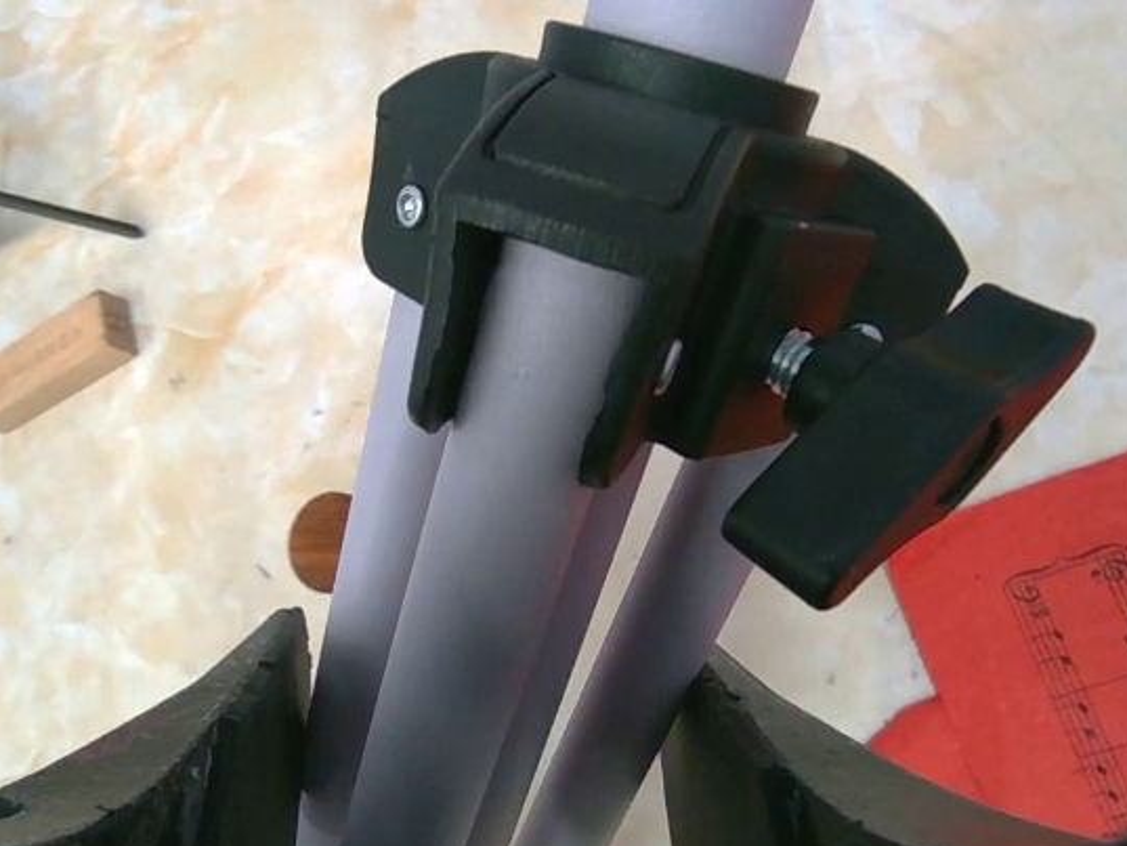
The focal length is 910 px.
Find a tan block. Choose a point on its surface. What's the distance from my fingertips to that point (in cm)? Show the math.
Where the fingertips would meet: at (494, 635), depth ≈ 14.9 cm
Tan block: at (76, 347), depth ≈ 33.6 cm
Forward = object depth − fingertip depth = 33.6 − 14.9 = 18.7 cm
Right of the fingertips ≈ -16.1 cm
Down from the fingertips ≈ -8.1 cm
Total distance = √(forward² + right² + down²) = √(18.7² + (-16.1)² + (-8.1)²) = 26.0 cm
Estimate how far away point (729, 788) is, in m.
0.098
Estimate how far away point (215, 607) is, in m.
0.310
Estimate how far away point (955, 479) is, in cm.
8.0
